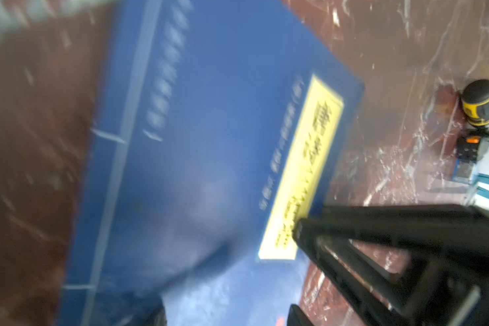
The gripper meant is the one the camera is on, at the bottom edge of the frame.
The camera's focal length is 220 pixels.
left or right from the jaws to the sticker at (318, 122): right
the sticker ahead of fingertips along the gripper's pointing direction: 7.0 centimetres
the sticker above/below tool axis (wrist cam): 6.2 centimetres up
